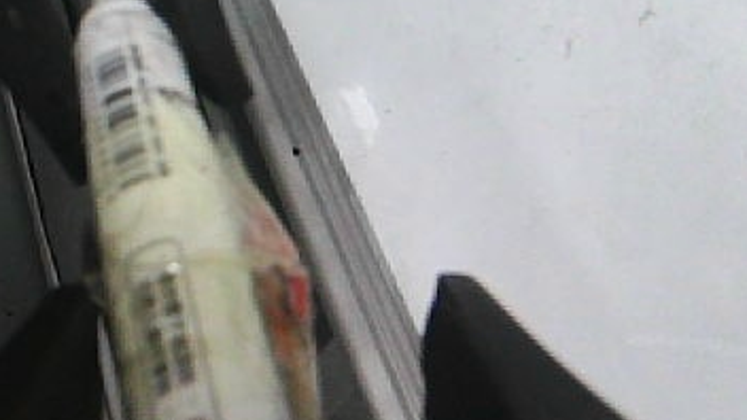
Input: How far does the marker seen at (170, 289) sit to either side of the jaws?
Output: 1.0 cm to the left.
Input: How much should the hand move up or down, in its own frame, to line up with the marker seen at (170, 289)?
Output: 2.0 cm up.
